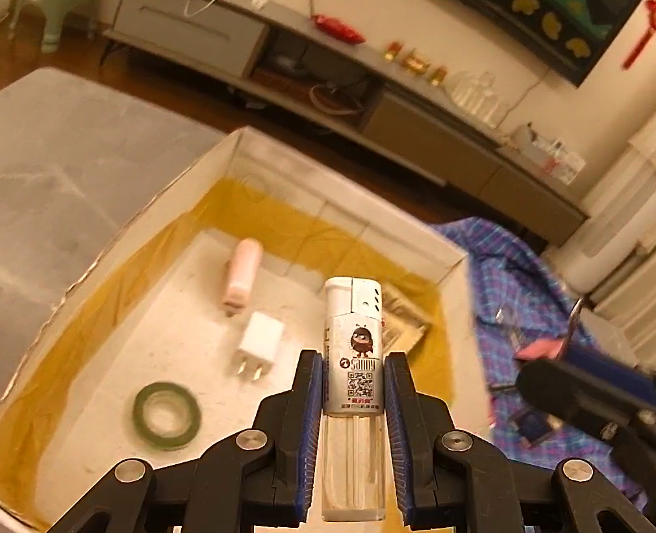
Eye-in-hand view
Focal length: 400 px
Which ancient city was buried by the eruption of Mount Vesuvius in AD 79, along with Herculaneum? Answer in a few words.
The Roman city of Pompeii
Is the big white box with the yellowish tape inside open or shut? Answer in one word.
Open
Of the grey table located at (30,141) and the surface at (95,310), which has the smaller depth?
The surface at (95,310).
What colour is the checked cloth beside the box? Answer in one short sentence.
The checked cloth is mostly blue and purple.
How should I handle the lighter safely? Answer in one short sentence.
Grip it gently around the body and keep it away from heat and flames.
Work out how far the white charger plug located at (258,343) is from the camera's viewpoint. Roughly is fine.
0.30 m.
What's the camera's distance to the pink tube located at (243,278)? Roughly is fine.
0.32 m.
